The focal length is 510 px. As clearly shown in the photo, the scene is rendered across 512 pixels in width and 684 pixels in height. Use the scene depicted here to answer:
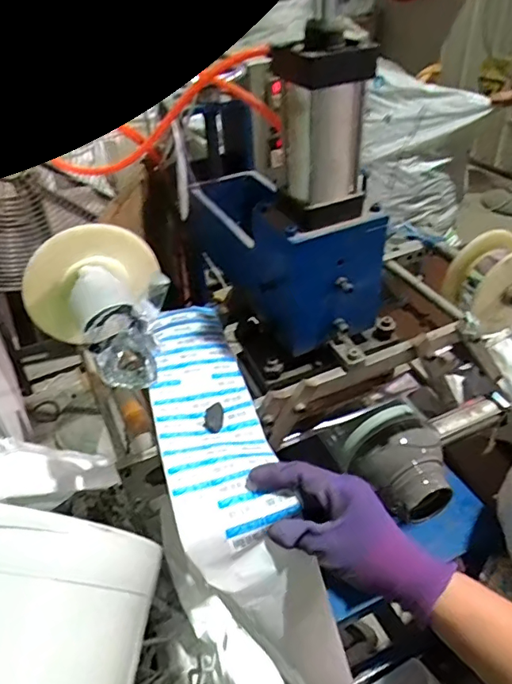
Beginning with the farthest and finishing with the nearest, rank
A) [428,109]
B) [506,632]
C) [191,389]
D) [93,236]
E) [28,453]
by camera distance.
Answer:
[428,109] > [28,453] > [191,389] > [93,236] > [506,632]

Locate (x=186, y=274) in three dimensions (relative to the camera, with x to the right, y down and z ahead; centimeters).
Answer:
(-13.5, -13.1, 99.4)

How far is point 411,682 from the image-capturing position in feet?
3.91

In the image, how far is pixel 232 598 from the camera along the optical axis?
45.3 centimetres

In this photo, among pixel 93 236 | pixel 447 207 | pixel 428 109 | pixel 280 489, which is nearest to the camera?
pixel 280 489

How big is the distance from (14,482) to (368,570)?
0.60 m

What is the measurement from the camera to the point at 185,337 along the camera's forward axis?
2.141ft

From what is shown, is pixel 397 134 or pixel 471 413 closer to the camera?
pixel 471 413

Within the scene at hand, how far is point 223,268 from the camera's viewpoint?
2.672ft

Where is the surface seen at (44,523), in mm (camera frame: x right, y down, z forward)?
(-86, 73, 207)

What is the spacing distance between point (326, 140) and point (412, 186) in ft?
7.19

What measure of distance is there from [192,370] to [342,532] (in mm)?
272

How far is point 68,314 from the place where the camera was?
0.53 meters

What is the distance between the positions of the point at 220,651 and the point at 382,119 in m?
2.35

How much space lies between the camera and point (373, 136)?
245.4 cm

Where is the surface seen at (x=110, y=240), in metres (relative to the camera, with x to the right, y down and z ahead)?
(-0.147, -0.103, 0.513)

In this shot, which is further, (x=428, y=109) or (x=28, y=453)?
(x=428, y=109)

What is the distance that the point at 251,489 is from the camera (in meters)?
0.46

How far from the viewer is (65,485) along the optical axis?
31.56 inches

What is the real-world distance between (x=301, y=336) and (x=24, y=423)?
53.31 inches

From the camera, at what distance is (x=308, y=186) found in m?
0.52

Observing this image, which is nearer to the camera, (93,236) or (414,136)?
(93,236)

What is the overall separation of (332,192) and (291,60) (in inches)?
5.18
